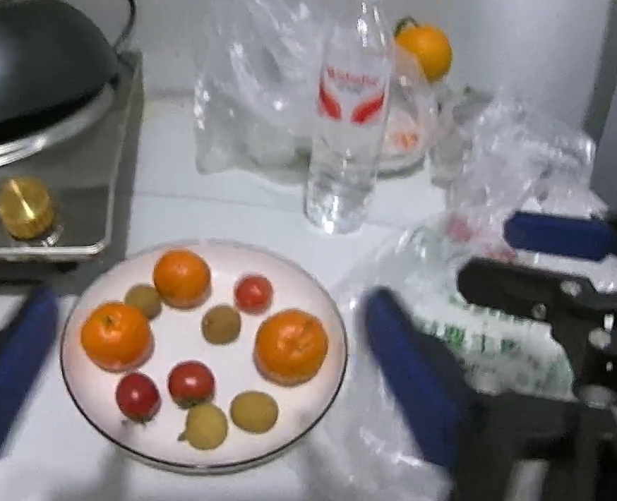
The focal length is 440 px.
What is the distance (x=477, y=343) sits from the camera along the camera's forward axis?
31.8cm

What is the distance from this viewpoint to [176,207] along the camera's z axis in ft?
1.317

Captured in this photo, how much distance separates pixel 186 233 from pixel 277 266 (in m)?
0.107

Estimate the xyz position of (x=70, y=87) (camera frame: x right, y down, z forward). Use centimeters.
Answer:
(-22.9, -15.6, 35.2)

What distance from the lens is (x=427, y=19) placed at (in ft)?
2.097

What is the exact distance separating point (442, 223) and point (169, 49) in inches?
18.62

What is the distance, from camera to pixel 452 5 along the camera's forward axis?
2.072 ft

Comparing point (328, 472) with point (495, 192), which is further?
point (495, 192)

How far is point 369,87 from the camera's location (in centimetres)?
31.6

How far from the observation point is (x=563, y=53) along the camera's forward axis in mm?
744

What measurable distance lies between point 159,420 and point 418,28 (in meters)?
0.593

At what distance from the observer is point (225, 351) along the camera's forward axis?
0.917ft

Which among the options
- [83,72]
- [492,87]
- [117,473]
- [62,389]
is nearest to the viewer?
[117,473]

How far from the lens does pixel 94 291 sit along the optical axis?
0.267 m

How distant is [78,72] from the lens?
1.193 feet

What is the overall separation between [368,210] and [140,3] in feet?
1.456

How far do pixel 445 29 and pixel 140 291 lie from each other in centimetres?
66.1

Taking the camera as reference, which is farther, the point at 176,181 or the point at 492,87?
the point at 492,87

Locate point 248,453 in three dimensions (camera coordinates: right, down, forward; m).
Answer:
(-0.026, 0.112, 0.217)

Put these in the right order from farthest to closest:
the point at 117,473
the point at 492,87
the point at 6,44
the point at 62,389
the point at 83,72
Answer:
the point at 492,87 → the point at 83,72 → the point at 6,44 → the point at 62,389 → the point at 117,473

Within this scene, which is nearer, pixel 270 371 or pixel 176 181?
pixel 270 371

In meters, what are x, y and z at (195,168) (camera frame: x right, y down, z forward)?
(-0.125, -0.091, 0.463)

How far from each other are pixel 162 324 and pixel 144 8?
486 millimetres
